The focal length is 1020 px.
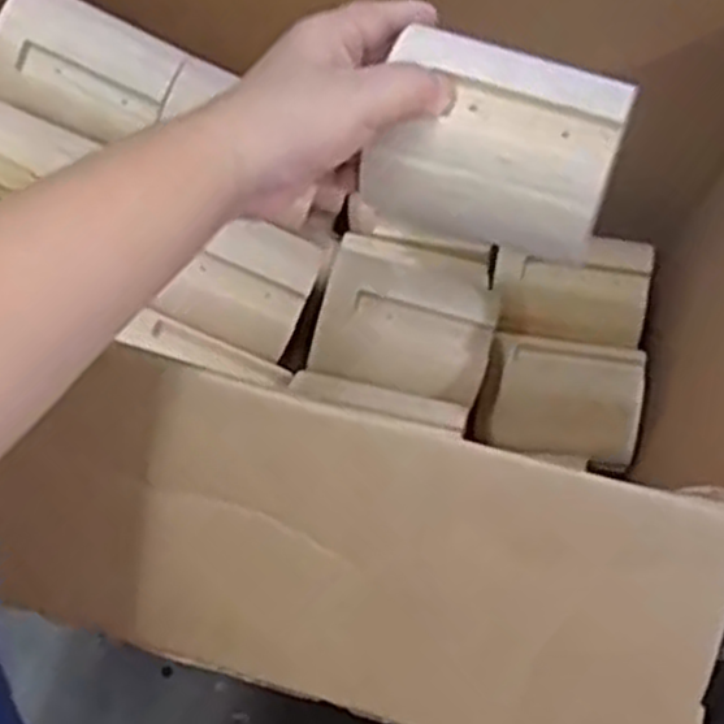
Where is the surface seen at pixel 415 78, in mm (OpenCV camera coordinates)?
(21, -110, 401)

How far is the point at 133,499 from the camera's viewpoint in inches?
16.52

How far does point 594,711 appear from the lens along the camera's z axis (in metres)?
0.41

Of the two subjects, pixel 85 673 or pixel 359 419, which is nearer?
pixel 359 419

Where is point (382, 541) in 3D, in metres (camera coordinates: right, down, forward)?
(0.008, 0.072, 0.407)

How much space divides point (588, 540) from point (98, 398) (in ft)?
0.66

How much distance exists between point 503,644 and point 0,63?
0.42 meters

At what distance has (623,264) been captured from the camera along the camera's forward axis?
2.155 feet

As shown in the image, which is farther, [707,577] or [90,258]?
[707,577]

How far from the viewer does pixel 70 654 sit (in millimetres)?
995

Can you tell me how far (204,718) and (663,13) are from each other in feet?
2.47

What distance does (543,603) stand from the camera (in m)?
0.40

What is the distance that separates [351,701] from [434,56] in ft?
0.89

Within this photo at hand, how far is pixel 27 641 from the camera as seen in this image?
99.1cm

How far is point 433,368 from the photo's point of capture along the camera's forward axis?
0.58 metres

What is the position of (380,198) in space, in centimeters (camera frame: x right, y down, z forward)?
(0.8, -6.8, 43.1)

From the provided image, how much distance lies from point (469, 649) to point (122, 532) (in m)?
0.15

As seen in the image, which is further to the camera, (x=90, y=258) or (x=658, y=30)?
(x=658, y=30)

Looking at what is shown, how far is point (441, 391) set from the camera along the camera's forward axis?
1.896 feet

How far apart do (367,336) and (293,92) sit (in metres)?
0.22

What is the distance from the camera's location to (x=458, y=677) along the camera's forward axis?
0.41 m

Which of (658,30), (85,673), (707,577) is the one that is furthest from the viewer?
(85,673)

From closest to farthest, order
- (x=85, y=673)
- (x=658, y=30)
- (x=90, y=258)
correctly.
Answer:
(x=90, y=258) → (x=658, y=30) → (x=85, y=673)
